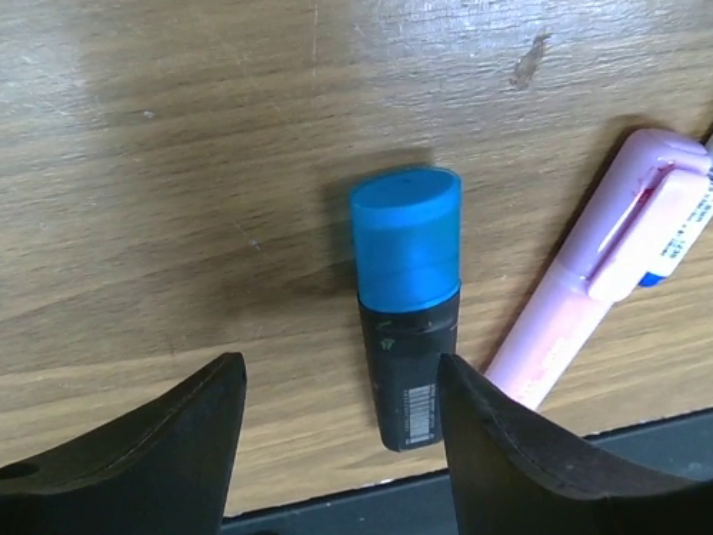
- For this photo, is the spot at (205, 494) or the spot at (313, 271) closer to the camera? Reply in plain English.
- The spot at (205, 494), it seems.
- is the spot at (195, 32) nearer to camera compared to the spot at (255, 206)
Reply YES or NO.
- YES
- Range to the spot at (80, 16)? Reply in plain English.
- The camera is 0.103 m from the spot at (80, 16).
